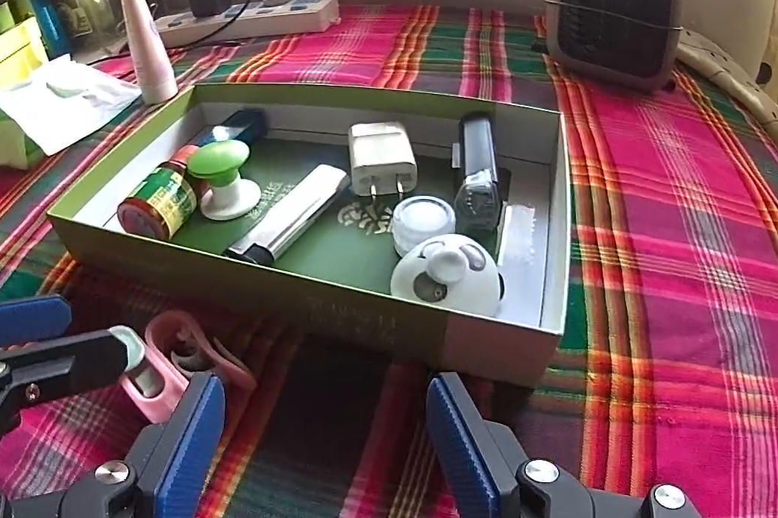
1. Any idea how wide the white charger at x=380, y=155 is, in mm?
roughly 32 millimeters
2. Which is farther from the spot the photo was taken from, the white charger at x=380, y=155 or the green-rimmed box at x=314, y=286?
Farther: the white charger
